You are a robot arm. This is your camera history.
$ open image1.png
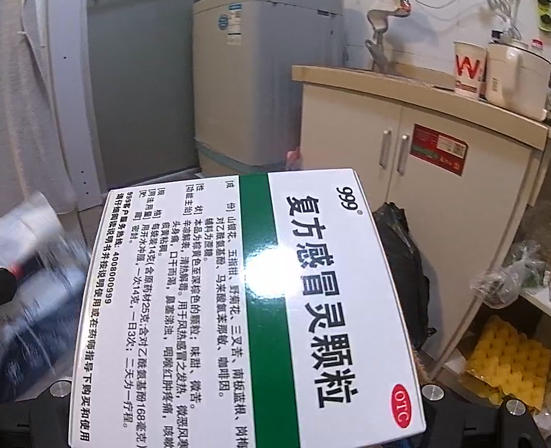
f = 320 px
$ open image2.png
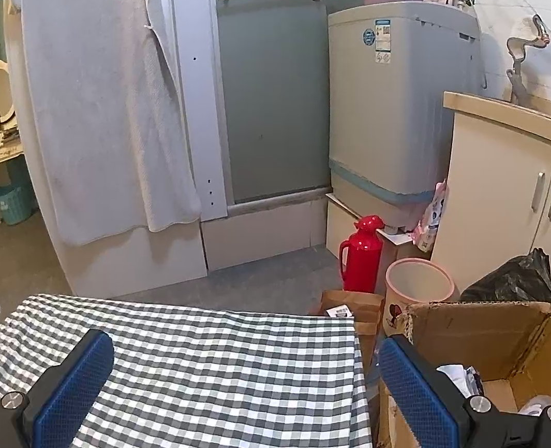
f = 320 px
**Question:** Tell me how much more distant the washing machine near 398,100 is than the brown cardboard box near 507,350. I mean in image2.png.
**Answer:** 56.6 centimeters.

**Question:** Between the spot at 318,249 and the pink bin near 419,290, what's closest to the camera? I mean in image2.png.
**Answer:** The pink bin near 419,290.

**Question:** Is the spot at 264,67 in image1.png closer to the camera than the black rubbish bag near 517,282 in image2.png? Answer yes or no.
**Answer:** No.

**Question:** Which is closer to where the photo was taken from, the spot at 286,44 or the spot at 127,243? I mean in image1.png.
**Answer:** The spot at 127,243.

